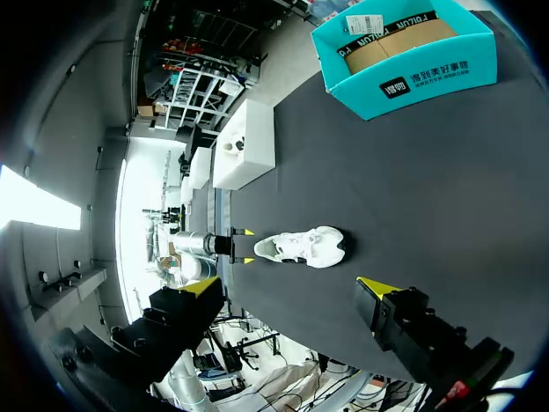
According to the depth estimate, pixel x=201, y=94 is 3.528 m from the camera.
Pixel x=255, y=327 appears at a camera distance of 1.846 m.
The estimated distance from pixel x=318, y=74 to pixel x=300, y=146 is 0.298 m.
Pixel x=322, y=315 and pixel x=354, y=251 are 0.231 m apart.
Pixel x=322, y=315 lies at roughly 0.470 m from the camera.
